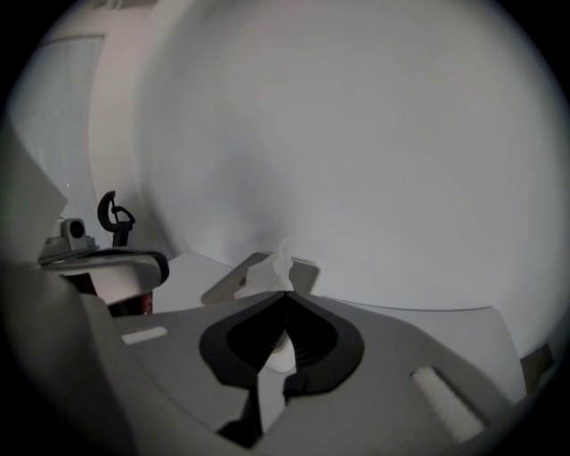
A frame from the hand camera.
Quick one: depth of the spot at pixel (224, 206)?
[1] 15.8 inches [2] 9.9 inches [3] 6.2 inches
2
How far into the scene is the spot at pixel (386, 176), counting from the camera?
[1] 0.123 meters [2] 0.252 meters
1
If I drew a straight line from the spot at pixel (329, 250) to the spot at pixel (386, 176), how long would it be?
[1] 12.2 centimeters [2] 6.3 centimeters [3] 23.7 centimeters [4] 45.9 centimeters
1
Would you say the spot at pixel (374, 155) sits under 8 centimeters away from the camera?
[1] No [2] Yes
1
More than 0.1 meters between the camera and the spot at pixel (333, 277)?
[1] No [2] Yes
2
